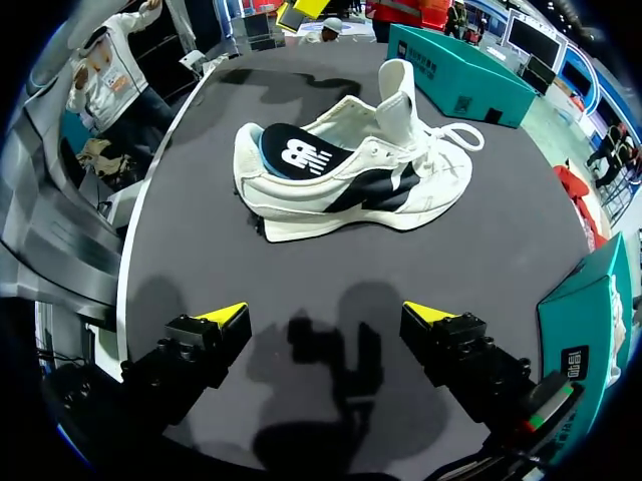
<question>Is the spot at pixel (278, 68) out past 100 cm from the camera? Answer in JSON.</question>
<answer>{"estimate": false}</answer>
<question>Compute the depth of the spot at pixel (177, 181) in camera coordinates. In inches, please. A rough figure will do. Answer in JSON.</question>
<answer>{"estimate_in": 12}</answer>
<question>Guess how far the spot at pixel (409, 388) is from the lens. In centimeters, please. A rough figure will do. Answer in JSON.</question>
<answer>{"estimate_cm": 16}</answer>
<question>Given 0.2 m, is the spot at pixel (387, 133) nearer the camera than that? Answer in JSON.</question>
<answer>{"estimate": true}</answer>
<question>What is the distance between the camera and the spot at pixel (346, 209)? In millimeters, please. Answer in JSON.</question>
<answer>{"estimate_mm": 212}</answer>
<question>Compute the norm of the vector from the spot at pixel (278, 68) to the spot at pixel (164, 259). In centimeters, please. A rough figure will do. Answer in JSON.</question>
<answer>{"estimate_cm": 59}</answer>
